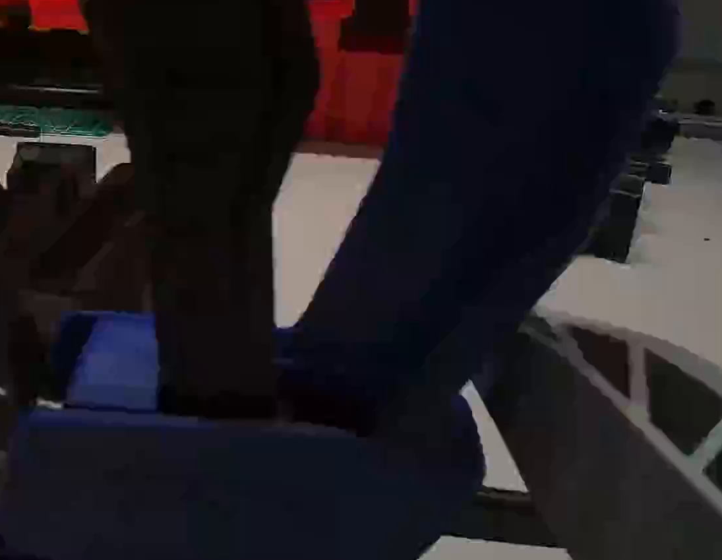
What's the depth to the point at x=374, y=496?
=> Approximately 11.1 centimetres
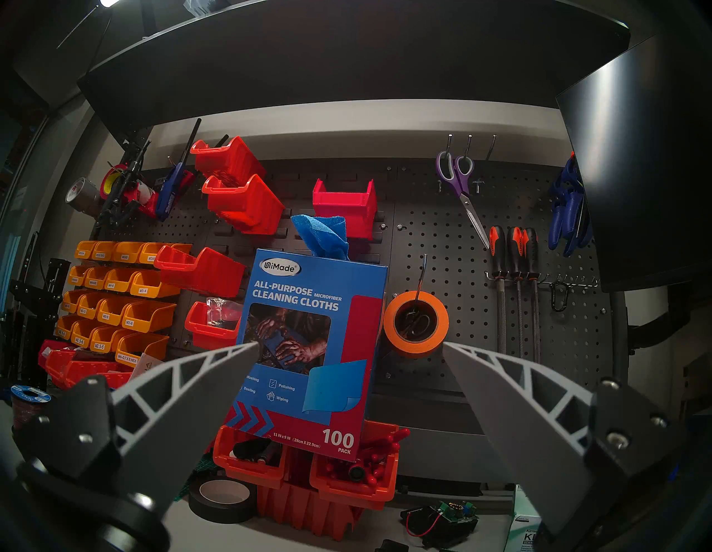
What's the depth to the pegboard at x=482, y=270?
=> Approximately 52.4 centimetres
